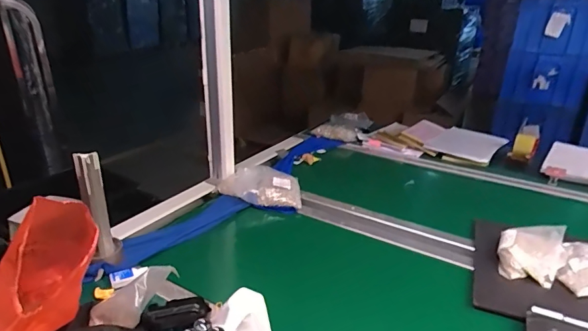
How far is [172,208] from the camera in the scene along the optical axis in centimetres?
109.4

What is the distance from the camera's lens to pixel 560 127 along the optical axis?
7.918 feet

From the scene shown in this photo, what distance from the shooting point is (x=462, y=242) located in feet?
3.32

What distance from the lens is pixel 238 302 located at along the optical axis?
0.61 m

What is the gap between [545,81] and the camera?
2338 mm

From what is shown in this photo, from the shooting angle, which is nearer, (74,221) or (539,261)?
(74,221)

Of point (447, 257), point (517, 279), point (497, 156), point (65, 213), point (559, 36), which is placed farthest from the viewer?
point (559, 36)

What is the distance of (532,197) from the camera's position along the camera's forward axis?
4.097 ft

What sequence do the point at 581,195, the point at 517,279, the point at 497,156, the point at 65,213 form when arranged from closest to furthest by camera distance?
1. the point at 65,213
2. the point at 517,279
3. the point at 581,195
4. the point at 497,156

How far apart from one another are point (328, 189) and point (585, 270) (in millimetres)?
718

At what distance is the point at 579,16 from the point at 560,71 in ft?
0.87

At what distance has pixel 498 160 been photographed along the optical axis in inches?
59.05

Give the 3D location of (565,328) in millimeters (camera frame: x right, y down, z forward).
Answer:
(454, 274, 724)

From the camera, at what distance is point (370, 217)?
110.9 centimetres

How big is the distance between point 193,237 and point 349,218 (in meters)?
0.41

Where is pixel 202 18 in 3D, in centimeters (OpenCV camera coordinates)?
(-25.2, -40.0, 114.7)

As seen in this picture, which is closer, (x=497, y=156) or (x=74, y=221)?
(x=74, y=221)

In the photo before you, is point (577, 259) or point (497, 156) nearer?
point (577, 259)

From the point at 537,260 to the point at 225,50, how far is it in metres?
0.92

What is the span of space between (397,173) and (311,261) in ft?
1.77

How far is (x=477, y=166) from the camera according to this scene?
1.40 metres

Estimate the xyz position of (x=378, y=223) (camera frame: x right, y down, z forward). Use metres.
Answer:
(0.215, 0.150, 1.084)

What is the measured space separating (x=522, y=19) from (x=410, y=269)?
2.05m
